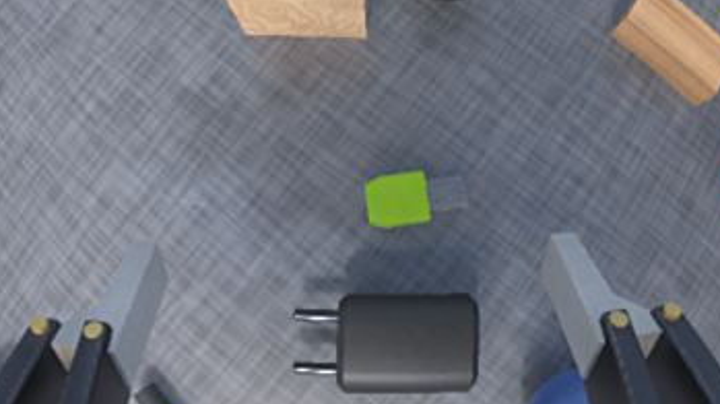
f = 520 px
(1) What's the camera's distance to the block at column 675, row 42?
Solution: 17.9 cm.
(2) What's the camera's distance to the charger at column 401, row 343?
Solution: 16.5 cm.
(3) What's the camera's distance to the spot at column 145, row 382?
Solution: 18.9 cm.
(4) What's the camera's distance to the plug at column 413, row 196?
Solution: 18.2 cm.
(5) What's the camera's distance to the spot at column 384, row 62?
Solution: 19.9 cm.
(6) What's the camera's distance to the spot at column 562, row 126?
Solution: 19.4 cm.
